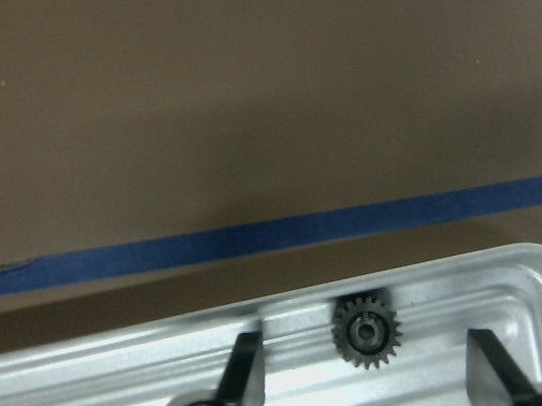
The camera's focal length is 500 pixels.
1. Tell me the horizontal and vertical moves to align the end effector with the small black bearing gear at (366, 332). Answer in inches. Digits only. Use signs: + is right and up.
0.0, 0.4
